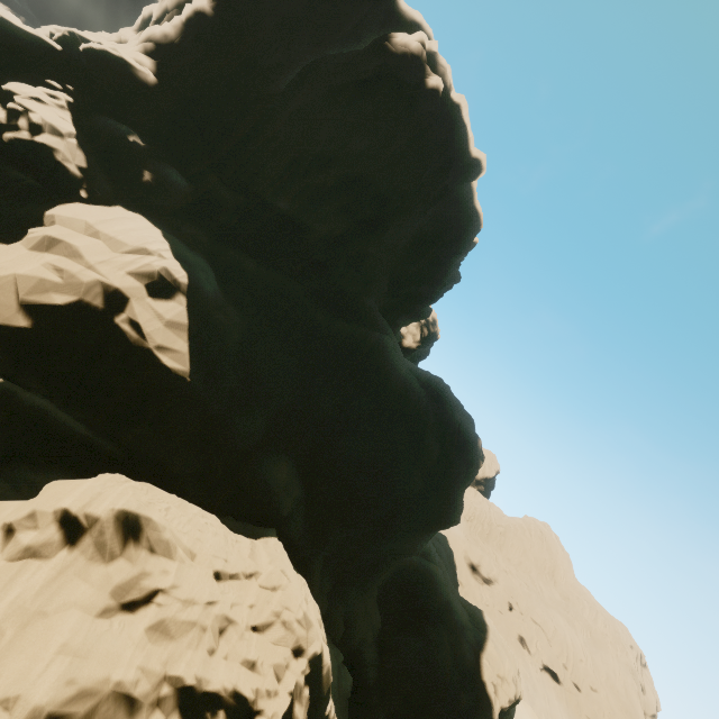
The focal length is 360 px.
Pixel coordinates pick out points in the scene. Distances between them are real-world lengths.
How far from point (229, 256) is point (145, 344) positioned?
33.9 ft

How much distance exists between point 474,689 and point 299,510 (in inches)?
889

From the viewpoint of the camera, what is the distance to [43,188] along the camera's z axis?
18094 millimetres

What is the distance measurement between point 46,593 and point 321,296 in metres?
25.9

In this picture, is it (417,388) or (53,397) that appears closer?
(53,397)

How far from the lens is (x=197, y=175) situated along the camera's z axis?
81.4 feet

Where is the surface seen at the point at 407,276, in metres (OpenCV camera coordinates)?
(5.19, -8.98, 39.09)

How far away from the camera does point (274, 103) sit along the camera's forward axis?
987 inches

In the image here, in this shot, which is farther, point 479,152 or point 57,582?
point 479,152

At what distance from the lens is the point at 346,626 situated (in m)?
26.9

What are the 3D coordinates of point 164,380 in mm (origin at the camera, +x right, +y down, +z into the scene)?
(-9624, 1026, 17750)

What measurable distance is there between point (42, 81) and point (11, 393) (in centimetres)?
1634

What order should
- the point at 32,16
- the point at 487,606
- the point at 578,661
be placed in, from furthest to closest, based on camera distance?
1. the point at 32,16
2. the point at 487,606
3. the point at 578,661

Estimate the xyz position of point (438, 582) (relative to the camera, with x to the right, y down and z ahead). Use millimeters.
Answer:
(7876, 22176, 35750)

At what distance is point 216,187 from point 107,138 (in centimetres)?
675

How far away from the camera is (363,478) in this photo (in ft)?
86.7

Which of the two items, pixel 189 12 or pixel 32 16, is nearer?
pixel 189 12

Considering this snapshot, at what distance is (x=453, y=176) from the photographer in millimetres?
34312

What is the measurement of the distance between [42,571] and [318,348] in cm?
2124

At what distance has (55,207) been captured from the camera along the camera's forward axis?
17000 mm

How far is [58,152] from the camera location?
17250mm

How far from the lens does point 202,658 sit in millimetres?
11383

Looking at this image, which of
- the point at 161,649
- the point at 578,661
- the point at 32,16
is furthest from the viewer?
the point at 32,16
